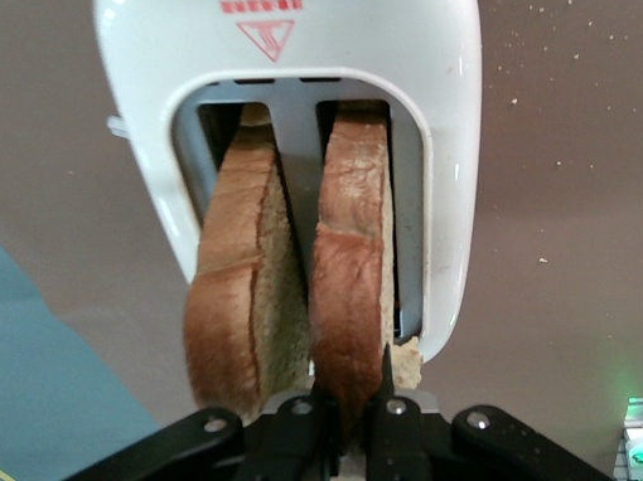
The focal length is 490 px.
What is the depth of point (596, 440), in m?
0.605
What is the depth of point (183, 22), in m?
0.144
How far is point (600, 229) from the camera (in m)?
0.401
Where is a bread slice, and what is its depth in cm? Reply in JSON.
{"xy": [352, 276], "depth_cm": 13.4}
